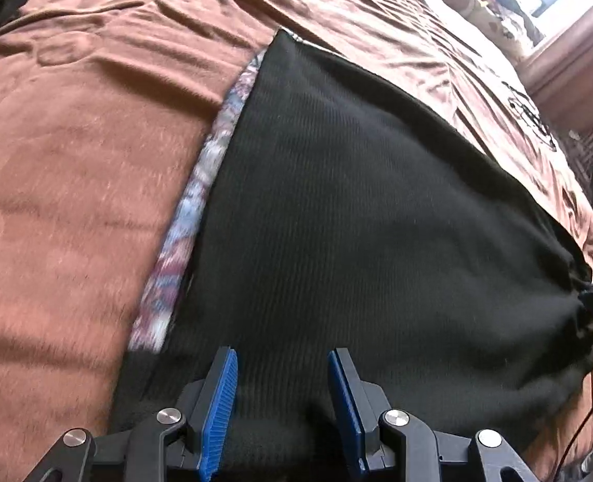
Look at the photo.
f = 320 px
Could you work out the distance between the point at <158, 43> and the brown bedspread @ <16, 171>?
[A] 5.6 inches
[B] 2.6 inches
A
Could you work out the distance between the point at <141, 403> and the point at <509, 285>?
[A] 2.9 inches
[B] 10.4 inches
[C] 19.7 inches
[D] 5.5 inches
B
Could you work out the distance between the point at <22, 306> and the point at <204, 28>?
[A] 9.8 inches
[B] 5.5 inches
A
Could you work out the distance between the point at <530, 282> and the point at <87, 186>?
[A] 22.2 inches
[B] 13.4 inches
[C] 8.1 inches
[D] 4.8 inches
B
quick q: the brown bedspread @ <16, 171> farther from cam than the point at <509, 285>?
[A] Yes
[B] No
B
